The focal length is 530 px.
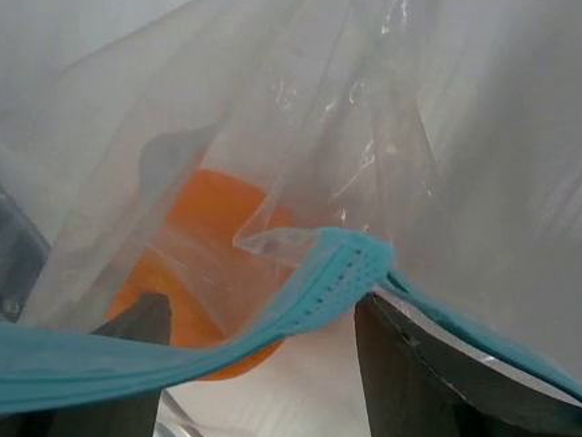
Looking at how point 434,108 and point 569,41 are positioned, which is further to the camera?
point 434,108

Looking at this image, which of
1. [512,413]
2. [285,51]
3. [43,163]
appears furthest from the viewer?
[43,163]

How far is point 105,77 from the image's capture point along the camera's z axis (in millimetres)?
312

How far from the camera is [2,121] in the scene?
400 mm

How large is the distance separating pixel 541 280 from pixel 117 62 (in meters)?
0.253

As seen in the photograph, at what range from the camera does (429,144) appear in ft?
0.593

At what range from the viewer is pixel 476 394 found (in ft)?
0.262

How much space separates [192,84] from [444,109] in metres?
0.133

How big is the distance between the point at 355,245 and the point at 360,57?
108 millimetres

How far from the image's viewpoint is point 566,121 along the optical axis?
0.506 feet

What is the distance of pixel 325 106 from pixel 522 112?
73mm

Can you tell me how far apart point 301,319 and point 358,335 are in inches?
1.63

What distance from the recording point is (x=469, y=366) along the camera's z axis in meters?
0.093

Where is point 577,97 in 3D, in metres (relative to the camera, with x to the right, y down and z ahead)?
(0.082, -0.034, 0.152)

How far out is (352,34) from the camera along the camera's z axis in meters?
0.200

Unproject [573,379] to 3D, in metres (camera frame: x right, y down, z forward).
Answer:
(0.079, 0.045, 0.147)

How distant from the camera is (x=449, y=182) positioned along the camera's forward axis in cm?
17.6

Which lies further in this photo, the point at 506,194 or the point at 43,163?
the point at 43,163

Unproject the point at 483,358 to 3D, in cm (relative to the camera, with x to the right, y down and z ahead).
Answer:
(5.9, 4.3, 16.2)

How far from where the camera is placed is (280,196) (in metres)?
0.213

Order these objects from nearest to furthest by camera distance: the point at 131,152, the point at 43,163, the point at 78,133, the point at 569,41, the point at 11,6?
the point at 569,41, the point at 131,152, the point at 78,133, the point at 43,163, the point at 11,6

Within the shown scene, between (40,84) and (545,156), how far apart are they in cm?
33.6

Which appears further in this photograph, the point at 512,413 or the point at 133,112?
the point at 133,112
